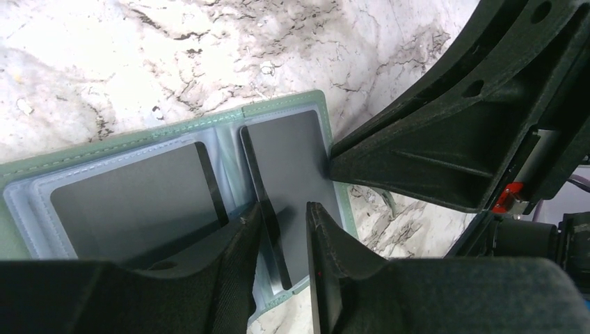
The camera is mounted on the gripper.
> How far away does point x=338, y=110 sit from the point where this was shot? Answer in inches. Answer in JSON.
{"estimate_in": 7.6}
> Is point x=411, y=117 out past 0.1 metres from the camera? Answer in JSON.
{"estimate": true}
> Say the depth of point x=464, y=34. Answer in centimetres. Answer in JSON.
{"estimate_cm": 14.9}
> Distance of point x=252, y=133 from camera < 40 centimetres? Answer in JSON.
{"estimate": true}
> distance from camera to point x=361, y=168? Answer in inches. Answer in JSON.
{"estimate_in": 6.5}
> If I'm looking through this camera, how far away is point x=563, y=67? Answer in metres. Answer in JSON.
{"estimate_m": 0.112}
